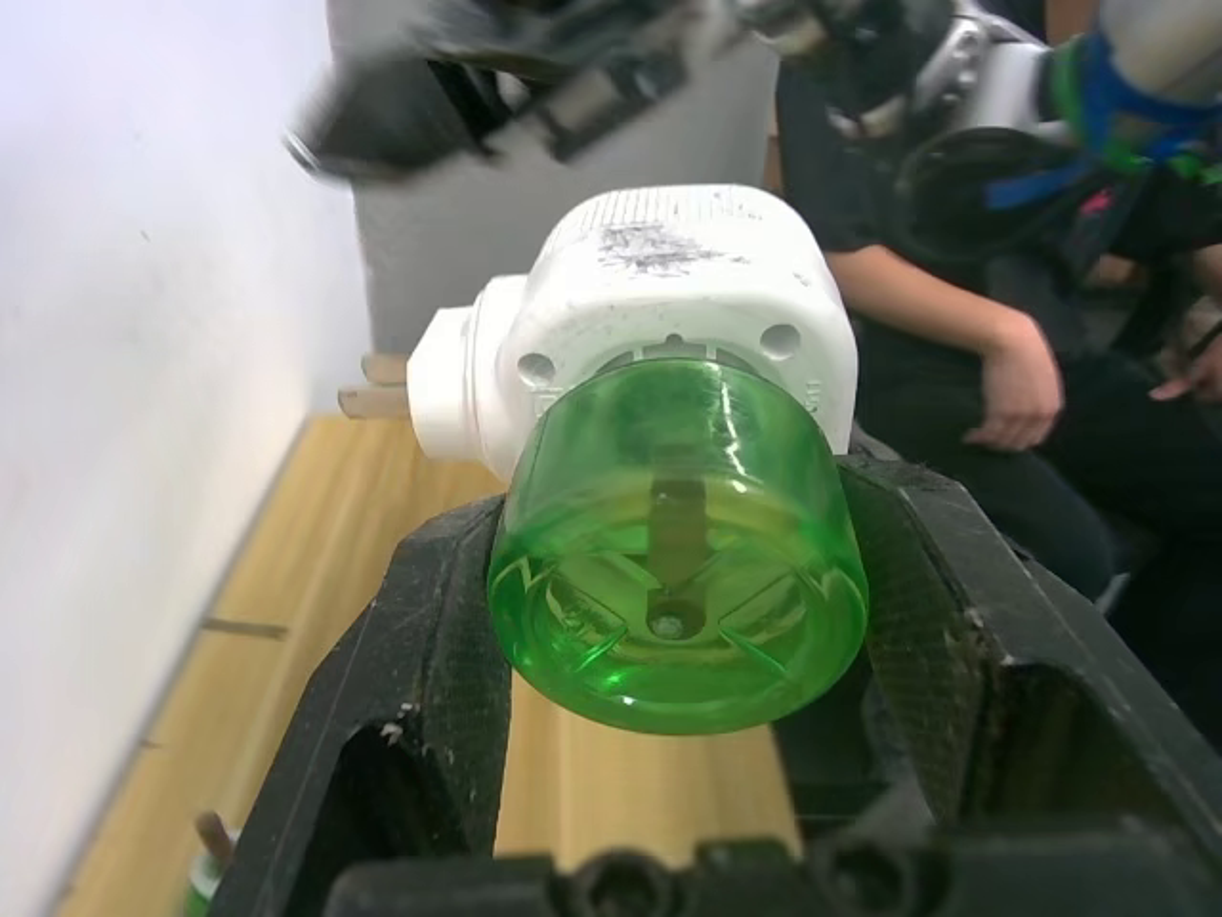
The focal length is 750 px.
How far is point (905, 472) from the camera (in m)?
0.091
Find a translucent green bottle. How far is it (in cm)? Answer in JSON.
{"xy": [676, 581], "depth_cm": 8.4}
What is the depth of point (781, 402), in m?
0.094
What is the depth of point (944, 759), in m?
0.070
